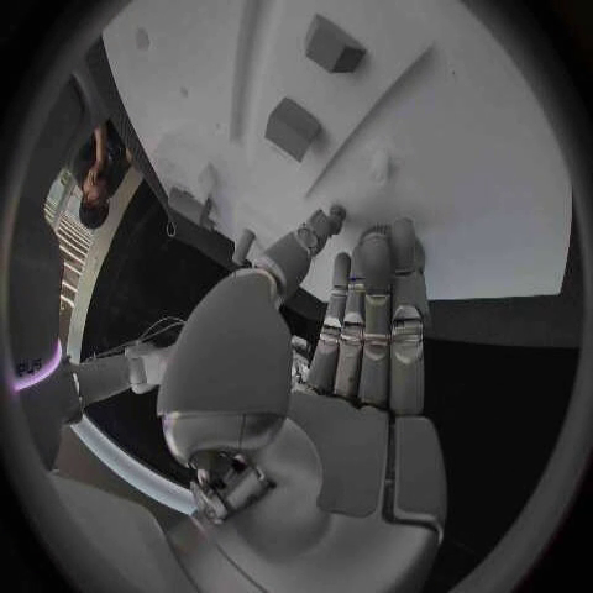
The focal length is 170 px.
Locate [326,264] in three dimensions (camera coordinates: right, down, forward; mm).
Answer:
(37, -34, 213)

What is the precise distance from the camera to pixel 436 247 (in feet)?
0.319

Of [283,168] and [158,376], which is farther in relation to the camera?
[158,376]

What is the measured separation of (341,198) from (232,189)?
0.115 m

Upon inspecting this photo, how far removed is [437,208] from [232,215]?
0.222 metres

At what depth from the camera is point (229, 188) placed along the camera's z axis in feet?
0.511

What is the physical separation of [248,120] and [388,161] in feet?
0.291

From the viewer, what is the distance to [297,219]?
154 mm

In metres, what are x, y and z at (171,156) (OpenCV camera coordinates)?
(-0.126, -0.112, 0.114)

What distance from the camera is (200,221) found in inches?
7.59

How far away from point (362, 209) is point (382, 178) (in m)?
0.044

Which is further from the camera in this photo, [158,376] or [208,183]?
[158,376]

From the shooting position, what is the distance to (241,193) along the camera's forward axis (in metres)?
0.155

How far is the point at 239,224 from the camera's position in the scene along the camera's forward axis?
0.190m

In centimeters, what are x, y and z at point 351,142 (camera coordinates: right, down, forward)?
(2.9, -6.8, 7.4)

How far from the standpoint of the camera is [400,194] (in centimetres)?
8.4

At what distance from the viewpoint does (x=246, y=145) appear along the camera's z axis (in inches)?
3.95

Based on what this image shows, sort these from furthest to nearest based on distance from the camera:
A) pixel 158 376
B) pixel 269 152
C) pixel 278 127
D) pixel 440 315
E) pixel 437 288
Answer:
pixel 158 376, pixel 440 315, pixel 437 288, pixel 269 152, pixel 278 127

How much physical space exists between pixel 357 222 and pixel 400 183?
0.049 metres

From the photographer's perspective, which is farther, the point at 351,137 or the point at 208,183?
the point at 208,183

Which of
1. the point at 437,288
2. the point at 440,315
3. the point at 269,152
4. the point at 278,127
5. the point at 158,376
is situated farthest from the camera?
the point at 158,376

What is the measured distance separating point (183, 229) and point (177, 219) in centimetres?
5.0

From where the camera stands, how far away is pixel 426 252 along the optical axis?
10.7 centimetres
